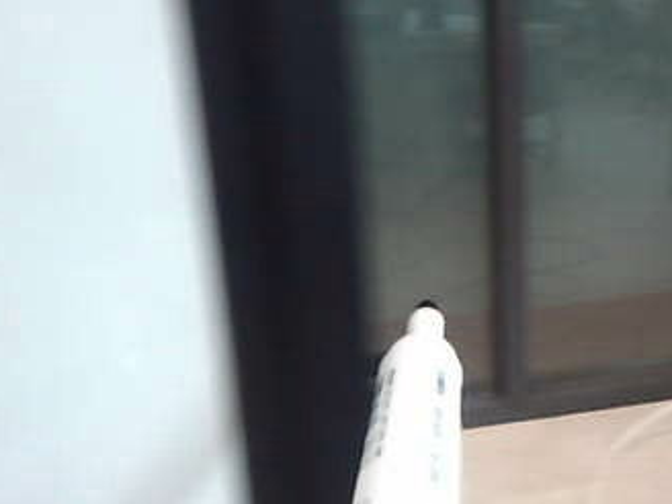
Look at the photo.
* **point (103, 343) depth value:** 9.0 inches
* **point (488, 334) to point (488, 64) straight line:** 23.6 inches
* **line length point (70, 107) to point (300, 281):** 2.4 inches
